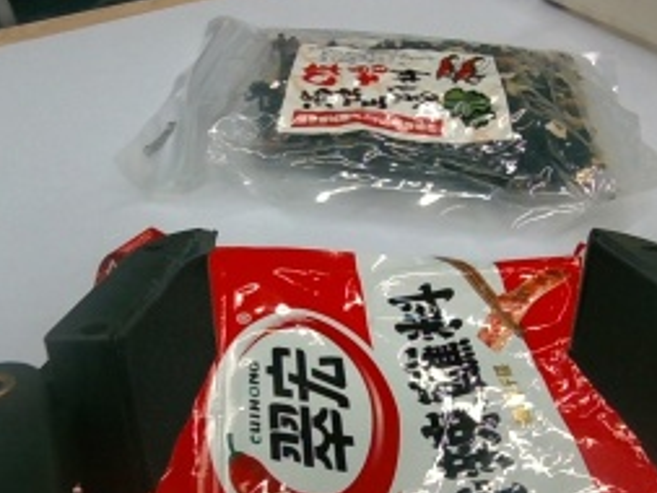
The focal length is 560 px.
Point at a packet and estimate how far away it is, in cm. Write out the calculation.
Pixel: (336, 118)
Edges: (164, 102), (648, 148)
Span in the image = √((648 − 164)² + (148 − 102)²) = 486 px
True span ≈ 27.7 cm
Depth = focal length × true span / span in the image = 560 × 27.7 / 486 = 31.9 cm
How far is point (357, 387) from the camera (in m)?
0.195
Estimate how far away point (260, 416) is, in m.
0.184
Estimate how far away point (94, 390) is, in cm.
7.5
